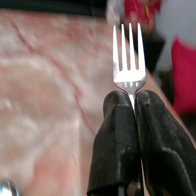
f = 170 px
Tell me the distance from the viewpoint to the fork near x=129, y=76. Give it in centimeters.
around 11.7 centimeters
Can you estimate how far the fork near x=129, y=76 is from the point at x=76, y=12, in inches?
around 35.6 inches
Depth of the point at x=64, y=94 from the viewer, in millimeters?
around 317 millimeters
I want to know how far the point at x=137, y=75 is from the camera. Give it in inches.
around 4.6 inches
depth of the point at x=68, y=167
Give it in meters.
around 0.209 meters
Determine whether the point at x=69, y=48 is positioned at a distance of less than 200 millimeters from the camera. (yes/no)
no
